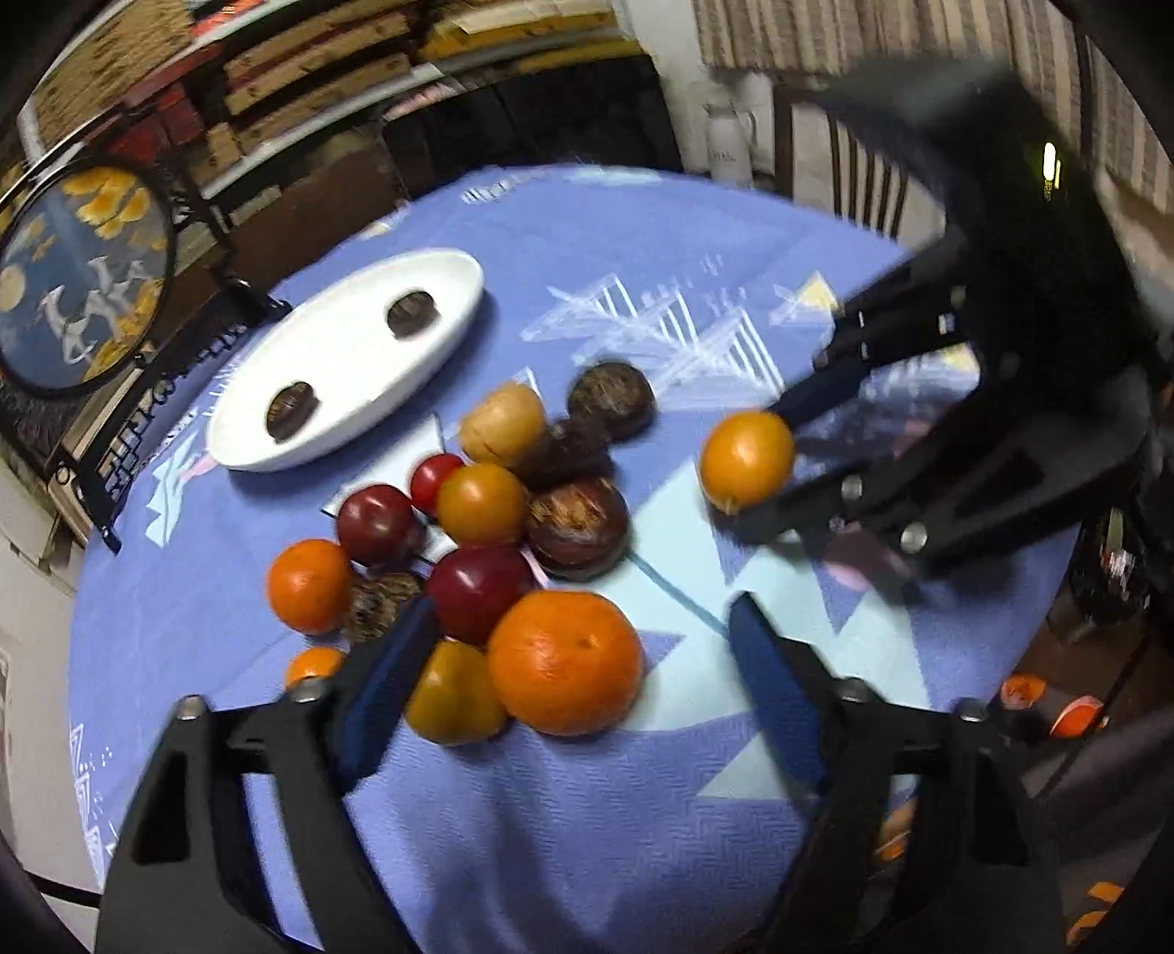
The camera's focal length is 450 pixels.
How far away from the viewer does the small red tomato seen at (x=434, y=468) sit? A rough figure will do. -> 20 centimeters
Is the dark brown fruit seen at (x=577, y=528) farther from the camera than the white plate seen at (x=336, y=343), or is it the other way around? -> The white plate
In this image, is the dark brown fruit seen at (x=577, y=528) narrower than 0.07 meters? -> Yes
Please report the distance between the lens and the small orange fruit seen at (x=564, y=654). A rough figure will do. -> 11 centimeters
